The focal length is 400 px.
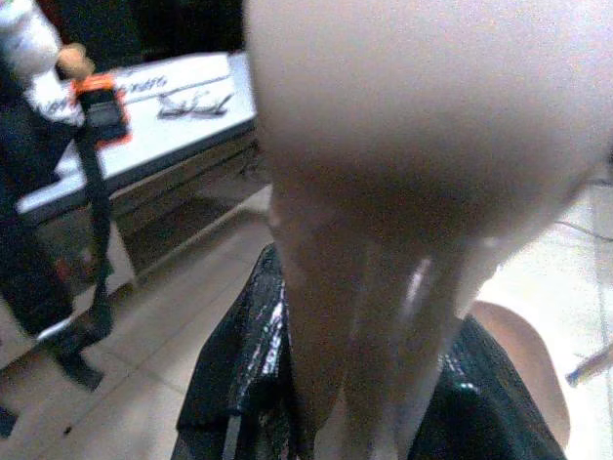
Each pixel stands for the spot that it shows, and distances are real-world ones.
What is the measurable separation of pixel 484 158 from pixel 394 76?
1.6cm

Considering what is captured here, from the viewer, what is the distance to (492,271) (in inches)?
2.36

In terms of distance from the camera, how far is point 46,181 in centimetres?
43.5

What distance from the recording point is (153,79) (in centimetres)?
86.6

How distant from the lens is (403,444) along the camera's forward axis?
60 millimetres

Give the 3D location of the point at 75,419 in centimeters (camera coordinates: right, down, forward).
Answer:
(-55.3, 45.4, 94.8)

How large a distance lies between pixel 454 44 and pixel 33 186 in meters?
0.482

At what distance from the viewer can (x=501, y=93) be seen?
5.0cm

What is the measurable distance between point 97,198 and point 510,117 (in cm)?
48.1

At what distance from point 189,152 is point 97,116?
0.130 meters

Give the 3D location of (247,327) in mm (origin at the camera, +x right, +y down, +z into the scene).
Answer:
(-9, 16, 64)

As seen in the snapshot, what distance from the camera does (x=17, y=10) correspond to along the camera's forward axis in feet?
1.313

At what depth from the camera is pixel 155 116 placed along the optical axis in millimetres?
722

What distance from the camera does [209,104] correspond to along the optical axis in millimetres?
723

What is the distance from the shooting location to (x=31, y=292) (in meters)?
0.350

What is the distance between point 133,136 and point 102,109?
0.086 metres

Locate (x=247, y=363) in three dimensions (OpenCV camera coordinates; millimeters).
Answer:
(-9, 19, 58)
